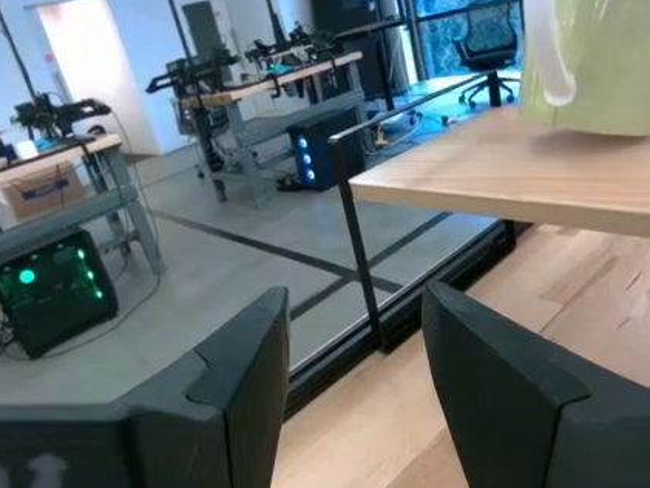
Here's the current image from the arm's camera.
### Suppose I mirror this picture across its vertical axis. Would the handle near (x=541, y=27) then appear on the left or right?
left

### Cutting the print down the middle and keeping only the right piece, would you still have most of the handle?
yes

